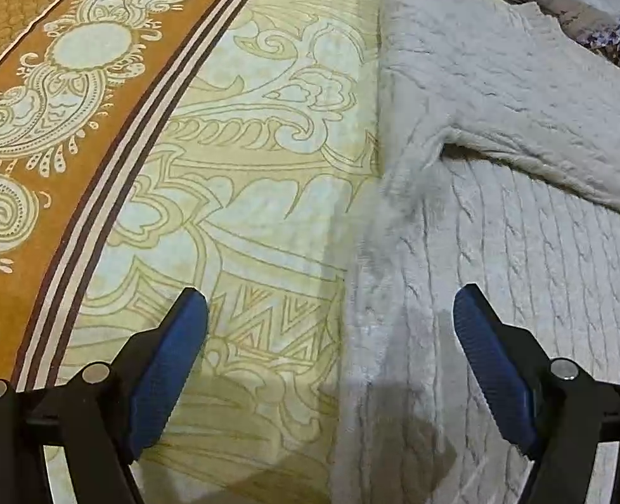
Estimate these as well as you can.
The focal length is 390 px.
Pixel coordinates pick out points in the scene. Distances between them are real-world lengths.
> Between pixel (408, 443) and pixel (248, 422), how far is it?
about 5.0 cm
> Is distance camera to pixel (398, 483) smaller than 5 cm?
no
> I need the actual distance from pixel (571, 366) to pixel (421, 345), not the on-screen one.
about 5.9 cm
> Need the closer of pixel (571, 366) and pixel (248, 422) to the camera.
pixel (571, 366)
